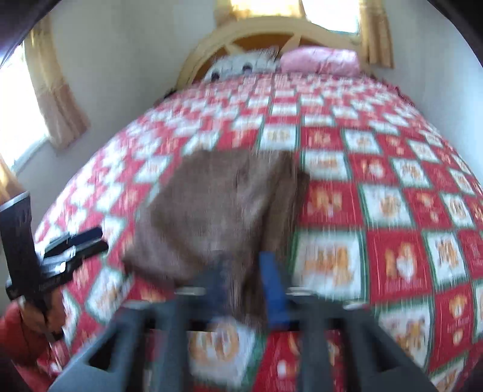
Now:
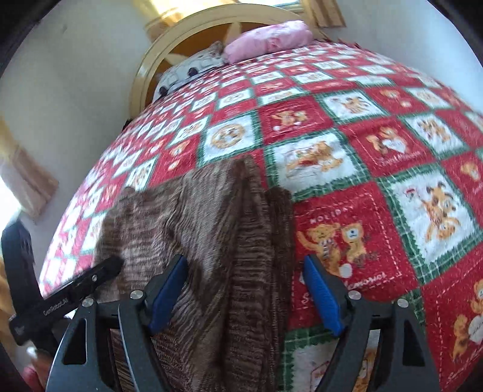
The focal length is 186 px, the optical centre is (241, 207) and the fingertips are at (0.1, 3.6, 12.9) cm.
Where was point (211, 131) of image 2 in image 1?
[266, 129]
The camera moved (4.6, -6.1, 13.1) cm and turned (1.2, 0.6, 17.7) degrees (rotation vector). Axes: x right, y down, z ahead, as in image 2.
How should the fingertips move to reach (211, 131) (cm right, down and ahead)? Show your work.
In image 1: (266, 129)
Lens distortion: too large to triangulate
Depth ≈ 28.6 cm
Right of the camera ≈ -5.1 cm
Down from the camera ≈ -12.7 cm
Offset = (right, down, depth) - fingertips = (-5.1, -12.7, 28.6) - (0.1, 3.6, 12.9) = (-5.2, -16.3, 15.7) cm
Is that point where the fingertips would close? no
